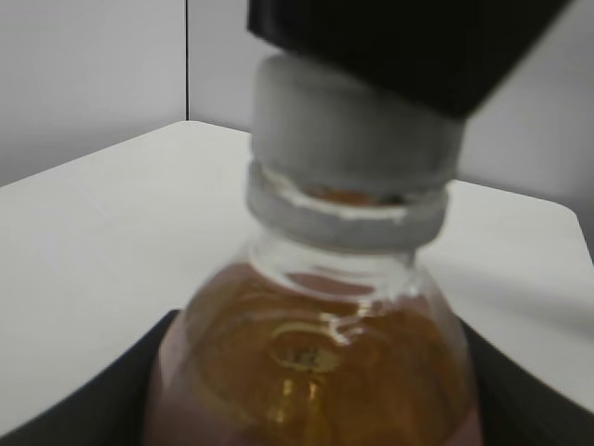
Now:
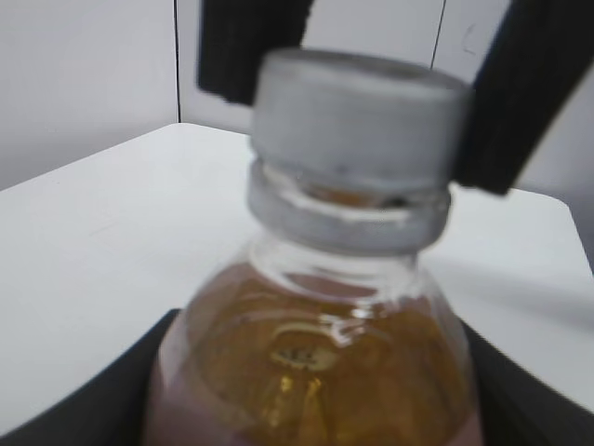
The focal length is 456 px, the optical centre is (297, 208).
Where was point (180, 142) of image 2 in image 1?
[186, 140]
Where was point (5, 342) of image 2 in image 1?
[6, 334]
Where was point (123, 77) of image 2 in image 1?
[131, 74]
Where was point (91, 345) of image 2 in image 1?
[92, 340]
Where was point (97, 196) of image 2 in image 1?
[102, 192]
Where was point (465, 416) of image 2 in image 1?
on the gripper
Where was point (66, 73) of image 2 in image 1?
[75, 68]
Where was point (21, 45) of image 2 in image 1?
[31, 40]
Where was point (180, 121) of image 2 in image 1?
[188, 119]
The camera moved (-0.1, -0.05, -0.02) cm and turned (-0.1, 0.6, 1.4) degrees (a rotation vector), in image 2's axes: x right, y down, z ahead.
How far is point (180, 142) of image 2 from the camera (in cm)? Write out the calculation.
In image 1: (186, 140)
Lens distortion: small
Without the rotation = (186, 140) rotated by (0.1, -0.6, -1.4) degrees = (179, 142)
Disparity in x = 179 - 180 = -1 px, too small to triangulate
Depth by eye ~ 64.0 cm
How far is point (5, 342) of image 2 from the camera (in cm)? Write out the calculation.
In image 1: (6, 334)
Lens distortion: small
Without the rotation = (6, 334) rotated by (0.1, -0.6, -1.4) degrees = (3, 341)
Disparity in x = 3 - 5 = -2 px, too small to triangulate
Depth by eye ~ 27.7 cm
